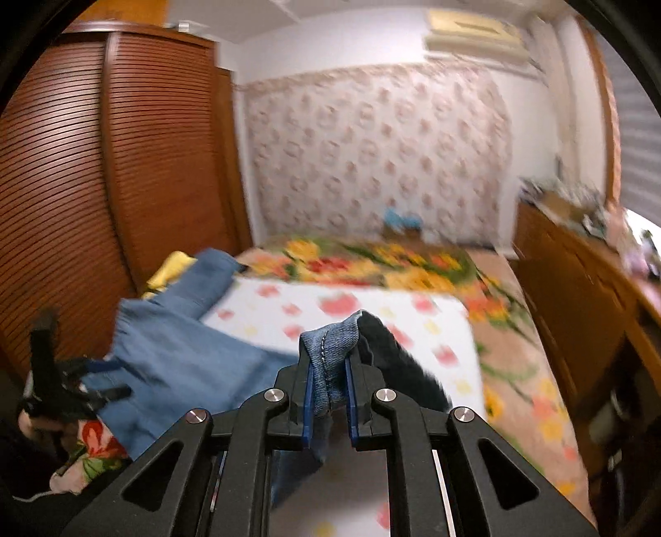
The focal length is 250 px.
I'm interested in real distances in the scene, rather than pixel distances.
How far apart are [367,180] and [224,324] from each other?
191.6 centimetres

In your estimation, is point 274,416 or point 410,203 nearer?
point 274,416

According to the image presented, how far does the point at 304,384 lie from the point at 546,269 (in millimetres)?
1855

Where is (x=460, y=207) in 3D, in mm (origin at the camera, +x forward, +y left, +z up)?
(1855, -1084, 614)

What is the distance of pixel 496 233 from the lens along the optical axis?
5.987ft

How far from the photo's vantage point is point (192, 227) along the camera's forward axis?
3.797 ft

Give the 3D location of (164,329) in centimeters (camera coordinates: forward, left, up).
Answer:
(34.2, 26.2, -7.6)

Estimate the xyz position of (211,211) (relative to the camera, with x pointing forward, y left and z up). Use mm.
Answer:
(1277, 650, 389)

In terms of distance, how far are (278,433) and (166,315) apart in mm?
377

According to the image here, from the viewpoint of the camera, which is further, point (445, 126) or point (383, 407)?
point (445, 126)

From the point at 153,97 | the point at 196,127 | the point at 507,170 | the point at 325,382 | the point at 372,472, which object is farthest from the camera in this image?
the point at 507,170

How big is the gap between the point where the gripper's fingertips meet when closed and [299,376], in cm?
4.0

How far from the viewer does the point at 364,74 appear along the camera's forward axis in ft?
5.159

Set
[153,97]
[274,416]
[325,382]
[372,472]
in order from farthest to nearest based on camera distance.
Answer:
[153,97], [372,472], [325,382], [274,416]

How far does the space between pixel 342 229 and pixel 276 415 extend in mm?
2273

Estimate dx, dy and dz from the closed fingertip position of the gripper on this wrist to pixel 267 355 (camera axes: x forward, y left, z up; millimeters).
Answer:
(197, 83, -61)

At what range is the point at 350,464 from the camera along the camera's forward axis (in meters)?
0.214

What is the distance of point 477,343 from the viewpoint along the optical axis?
67.9 centimetres

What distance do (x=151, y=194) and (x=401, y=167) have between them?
179.2 centimetres

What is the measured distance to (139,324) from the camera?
342 mm

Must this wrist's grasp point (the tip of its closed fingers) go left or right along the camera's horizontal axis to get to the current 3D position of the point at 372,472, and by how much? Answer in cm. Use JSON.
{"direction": "right", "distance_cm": 4.3}

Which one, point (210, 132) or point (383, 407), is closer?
point (383, 407)

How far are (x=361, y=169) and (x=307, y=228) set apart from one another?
0.747 metres

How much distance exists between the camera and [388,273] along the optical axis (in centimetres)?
113.9

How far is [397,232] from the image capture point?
1.914 meters

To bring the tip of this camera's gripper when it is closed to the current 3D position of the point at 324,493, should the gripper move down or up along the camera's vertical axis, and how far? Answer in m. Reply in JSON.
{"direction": "down", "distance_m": 0.169}

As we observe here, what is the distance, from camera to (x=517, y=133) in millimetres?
1409
